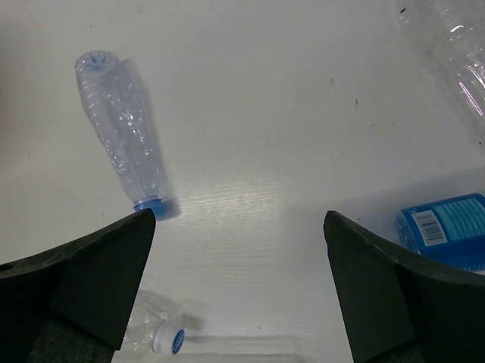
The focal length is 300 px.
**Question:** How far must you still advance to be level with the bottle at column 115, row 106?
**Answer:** 24 centimetres

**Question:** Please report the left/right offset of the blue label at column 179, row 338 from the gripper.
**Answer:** 7 centimetres left

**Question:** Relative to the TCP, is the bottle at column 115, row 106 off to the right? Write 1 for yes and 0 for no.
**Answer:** 0

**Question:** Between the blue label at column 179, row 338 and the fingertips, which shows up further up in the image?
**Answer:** the fingertips

